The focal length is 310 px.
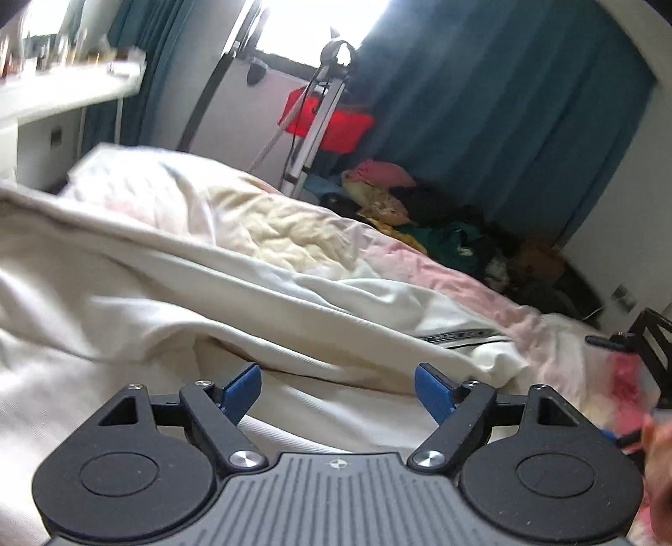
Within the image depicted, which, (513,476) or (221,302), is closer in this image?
(513,476)

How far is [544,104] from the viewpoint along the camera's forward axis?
1148 millimetres

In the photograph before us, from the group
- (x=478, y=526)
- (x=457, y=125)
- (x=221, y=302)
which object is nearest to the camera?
(x=478, y=526)

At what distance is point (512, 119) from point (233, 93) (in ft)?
4.333

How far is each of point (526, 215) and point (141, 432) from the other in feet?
6.408

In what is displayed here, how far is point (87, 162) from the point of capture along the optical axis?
0.366 meters

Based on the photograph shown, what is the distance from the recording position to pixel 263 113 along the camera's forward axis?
1100 mm

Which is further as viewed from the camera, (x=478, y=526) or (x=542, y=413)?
(x=542, y=413)

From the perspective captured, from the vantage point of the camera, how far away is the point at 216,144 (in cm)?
121.0

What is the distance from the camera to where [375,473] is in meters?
0.056

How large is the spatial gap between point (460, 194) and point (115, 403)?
5.459 ft

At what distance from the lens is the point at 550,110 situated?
1.147 m

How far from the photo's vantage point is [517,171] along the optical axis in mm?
1375

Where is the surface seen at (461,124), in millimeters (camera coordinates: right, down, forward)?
(586, -814, 1263)

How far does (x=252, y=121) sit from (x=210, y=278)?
1.140 metres

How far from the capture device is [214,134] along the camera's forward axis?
3.904ft

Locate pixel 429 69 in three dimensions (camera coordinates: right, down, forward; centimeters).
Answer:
(39.6, -99.1, 107.3)
